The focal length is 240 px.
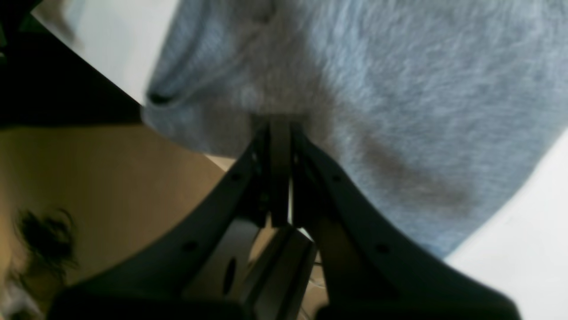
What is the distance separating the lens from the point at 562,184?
138 mm

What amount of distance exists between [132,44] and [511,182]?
0.954 ft

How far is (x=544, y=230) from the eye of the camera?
147mm

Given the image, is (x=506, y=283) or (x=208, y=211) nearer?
(x=208, y=211)

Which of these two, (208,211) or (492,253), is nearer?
(208,211)

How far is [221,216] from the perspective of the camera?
68 millimetres

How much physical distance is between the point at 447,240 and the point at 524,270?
0.06 m

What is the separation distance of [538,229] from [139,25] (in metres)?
0.32

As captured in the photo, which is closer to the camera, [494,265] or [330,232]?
[330,232]

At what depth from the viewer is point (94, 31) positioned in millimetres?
216

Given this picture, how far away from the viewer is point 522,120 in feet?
0.41

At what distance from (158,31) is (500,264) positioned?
30.2cm

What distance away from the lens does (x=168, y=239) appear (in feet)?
0.20

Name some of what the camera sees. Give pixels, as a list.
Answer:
- grey t-shirt (399, 89)

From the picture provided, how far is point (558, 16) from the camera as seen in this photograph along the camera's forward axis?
117 millimetres

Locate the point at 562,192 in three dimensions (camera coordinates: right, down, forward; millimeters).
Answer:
(162, 19, 139)

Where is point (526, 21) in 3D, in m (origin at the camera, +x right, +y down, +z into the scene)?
(0.123, -0.071, 0.121)

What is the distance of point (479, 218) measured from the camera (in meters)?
0.15
